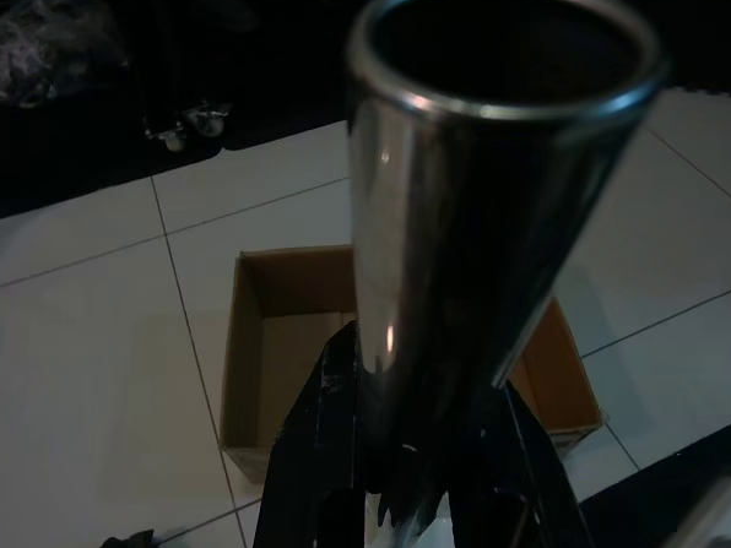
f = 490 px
The spot at column 187, row 373 sits 72.2 cm from the camera.
The spot at column 335, row 347 sits 8.2 cm from the camera.
Relative to the camera, the spot at column 60, row 45 sits at a depth of 108.1 cm.
The spot at column 249, row 300 sits 67.1 cm from the camera.
